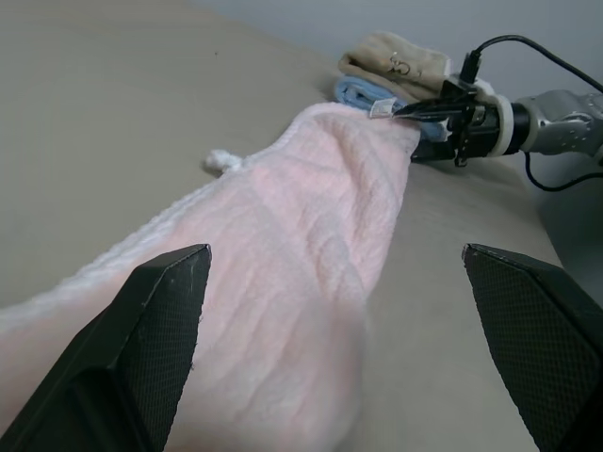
1. How far does the camera sit from the spot at x=266, y=245, in cm?
The spot at x=266, y=245 sits 19.3 cm from the camera.
2. Checking: how far is the spot at x=264, y=271 from my camera right now, in cm?
The distance between the lens and the spot at x=264, y=271 is 17.8 cm.
3. How far does the spot at x=548, y=251 lie from the point of view of this shot, in cm?
The camera's distance to the spot at x=548, y=251 comes out to 31.0 cm.
4. camera to the spot at x=460, y=404 distance pls
[cm]
In camera coordinates, the spot at x=460, y=404 has a depth of 15.6 cm.
5. Determine whether the spot at x=437, y=403 is located at a distance greater than 7.6 cm from the camera.
Yes
